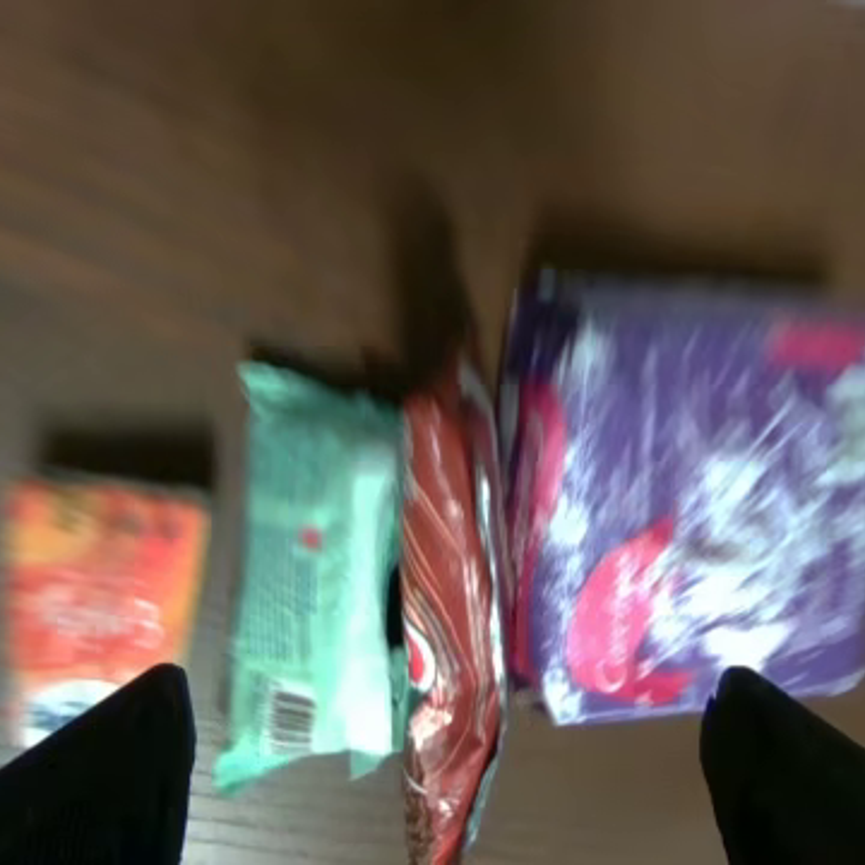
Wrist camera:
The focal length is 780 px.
Question: What's the spacing between the jaw tips and the orange packet located at x=102, y=539 (centimetres)? A rough figure will do.
Answer: 14

